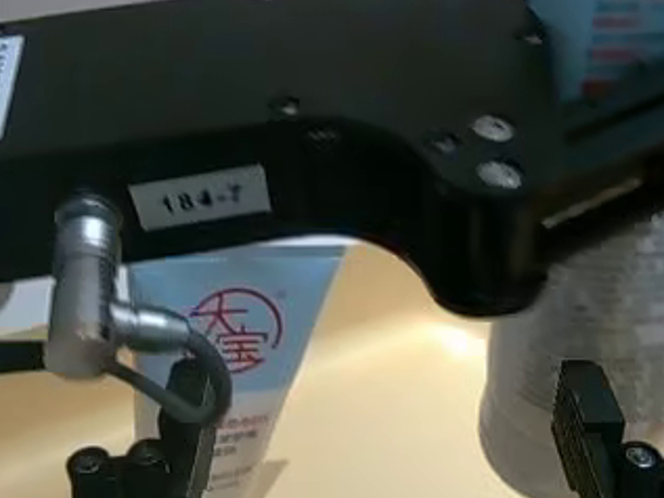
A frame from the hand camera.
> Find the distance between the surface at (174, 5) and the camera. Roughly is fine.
Its depth is about 16cm.
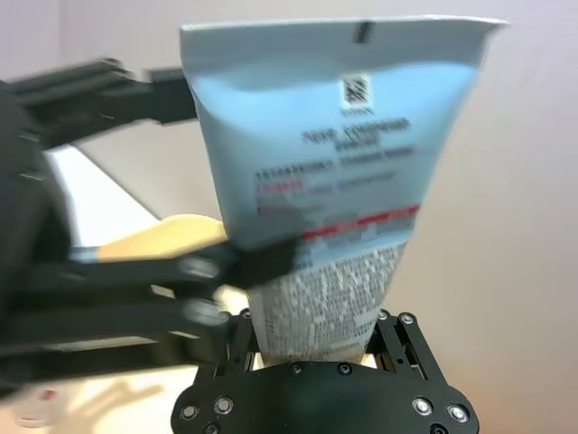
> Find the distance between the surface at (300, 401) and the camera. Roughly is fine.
Its depth is about 11cm.
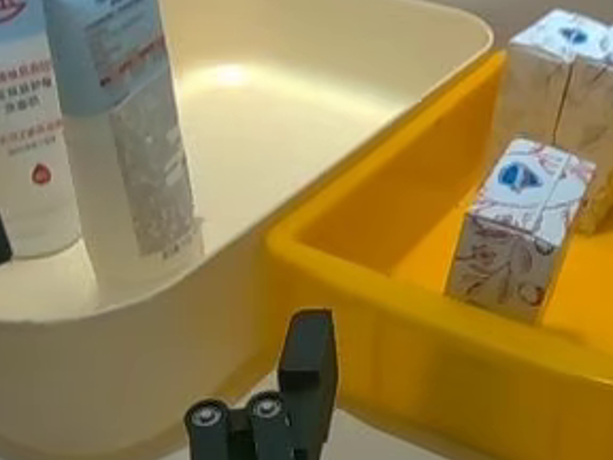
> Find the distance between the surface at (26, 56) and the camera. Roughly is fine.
Its depth is about 41cm.
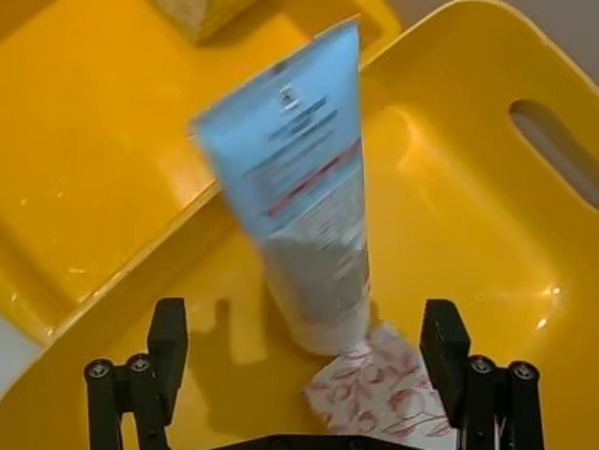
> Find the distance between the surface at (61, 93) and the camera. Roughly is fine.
Its depth is about 33cm.
